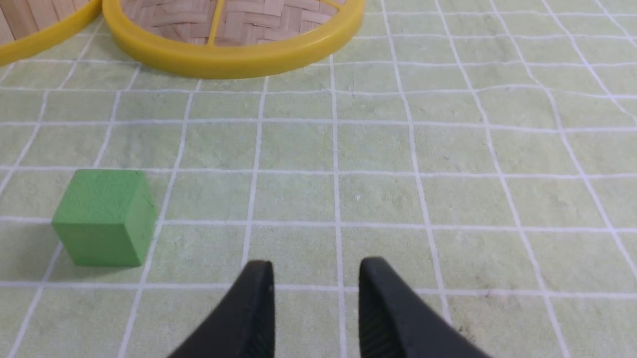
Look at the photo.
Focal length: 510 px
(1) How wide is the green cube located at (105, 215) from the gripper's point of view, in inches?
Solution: 2.0 inches
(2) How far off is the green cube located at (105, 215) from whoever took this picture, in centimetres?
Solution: 23.2 centimetres
